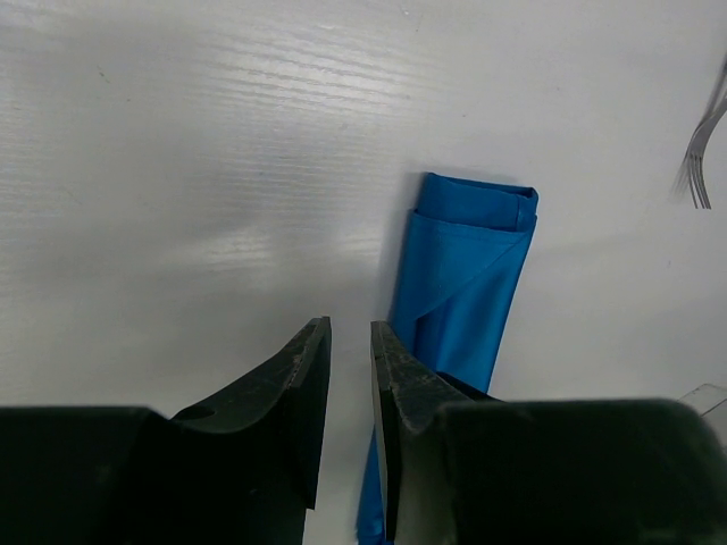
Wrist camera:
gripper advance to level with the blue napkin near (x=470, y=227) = 8 cm
